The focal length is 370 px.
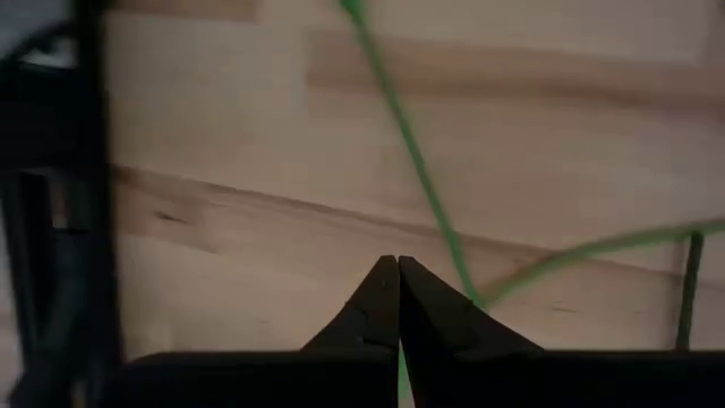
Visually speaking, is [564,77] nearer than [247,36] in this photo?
Yes

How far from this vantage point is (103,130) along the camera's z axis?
22.3 centimetres

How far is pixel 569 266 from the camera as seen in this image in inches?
7.27

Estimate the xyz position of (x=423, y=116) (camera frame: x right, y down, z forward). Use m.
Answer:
(0.029, -0.045, 0.182)

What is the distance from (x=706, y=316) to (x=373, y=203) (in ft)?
0.56

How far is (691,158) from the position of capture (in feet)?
0.53

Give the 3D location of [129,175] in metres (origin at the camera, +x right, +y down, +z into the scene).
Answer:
(-0.150, -0.021, 0.232)

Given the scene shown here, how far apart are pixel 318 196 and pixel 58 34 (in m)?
0.17

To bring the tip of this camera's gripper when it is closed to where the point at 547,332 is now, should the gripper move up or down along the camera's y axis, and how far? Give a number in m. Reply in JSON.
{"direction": "down", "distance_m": 0.048}

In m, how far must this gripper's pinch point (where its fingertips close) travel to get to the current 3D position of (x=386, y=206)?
0.09

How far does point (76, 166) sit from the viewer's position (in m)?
0.22

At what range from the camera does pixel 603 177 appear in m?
0.17

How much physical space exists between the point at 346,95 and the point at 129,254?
0.608 ft

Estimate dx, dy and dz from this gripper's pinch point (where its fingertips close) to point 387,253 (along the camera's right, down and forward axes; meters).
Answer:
(0.003, 0.007, 0.095)

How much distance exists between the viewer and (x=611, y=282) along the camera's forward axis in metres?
0.18

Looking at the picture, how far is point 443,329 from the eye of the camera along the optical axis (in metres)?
0.06

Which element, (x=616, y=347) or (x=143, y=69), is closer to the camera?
(x=616, y=347)

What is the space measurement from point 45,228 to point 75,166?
52 mm

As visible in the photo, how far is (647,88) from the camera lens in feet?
0.52

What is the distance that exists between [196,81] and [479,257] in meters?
0.18

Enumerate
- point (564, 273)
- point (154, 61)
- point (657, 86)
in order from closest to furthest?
point (657, 86), point (564, 273), point (154, 61)

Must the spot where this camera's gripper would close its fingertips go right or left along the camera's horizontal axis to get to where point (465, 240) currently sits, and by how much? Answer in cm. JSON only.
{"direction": "right", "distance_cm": 4.3}

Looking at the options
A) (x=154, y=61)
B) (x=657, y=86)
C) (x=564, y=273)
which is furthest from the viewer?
(x=154, y=61)

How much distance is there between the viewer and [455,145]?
18.3cm

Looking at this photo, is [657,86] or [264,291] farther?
[264,291]

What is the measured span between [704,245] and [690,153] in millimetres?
44

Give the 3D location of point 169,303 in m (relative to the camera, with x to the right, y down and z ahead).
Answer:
(-0.135, 0.066, 0.251)
